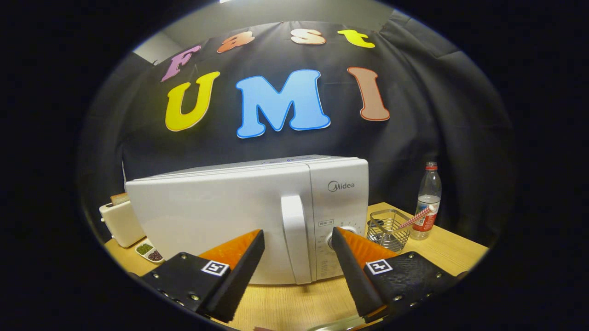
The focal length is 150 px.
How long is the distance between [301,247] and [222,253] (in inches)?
3.50

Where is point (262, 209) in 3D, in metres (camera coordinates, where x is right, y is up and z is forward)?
(-0.038, -0.047, 0.152)

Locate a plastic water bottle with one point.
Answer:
(428, 202)

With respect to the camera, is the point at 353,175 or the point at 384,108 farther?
the point at 384,108

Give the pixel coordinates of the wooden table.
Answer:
[455, 253]

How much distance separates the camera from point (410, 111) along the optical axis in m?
0.469

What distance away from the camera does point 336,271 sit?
0.609 feet

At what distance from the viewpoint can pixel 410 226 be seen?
20.7 cm

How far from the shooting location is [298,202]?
14.8 cm

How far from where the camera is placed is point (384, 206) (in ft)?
1.602

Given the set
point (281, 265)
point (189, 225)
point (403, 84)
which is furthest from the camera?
point (403, 84)

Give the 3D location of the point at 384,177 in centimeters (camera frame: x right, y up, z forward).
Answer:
(33.1, -2.8, 51.1)

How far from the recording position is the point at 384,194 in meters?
0.523

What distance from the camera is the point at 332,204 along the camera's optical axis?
161 mm

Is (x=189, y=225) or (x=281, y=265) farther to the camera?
(x=281, y=265)

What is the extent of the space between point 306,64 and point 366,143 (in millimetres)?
457

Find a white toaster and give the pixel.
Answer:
[120,222]

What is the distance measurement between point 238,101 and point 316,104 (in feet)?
0.987

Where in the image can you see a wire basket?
(389, 227)

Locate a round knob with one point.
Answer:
(332, 239)

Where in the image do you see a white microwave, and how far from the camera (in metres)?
(221,216), 0.147 metres

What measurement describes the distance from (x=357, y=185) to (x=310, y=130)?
391 millimetres

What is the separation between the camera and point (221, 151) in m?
0.502
